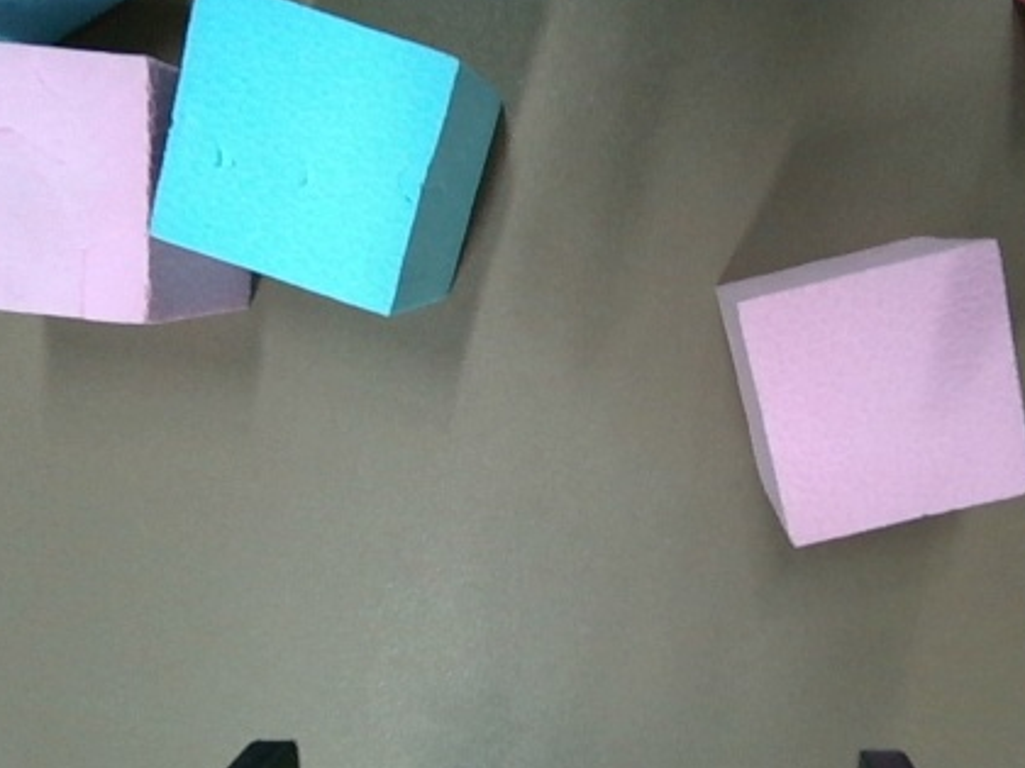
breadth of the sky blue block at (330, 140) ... 75 millimetres
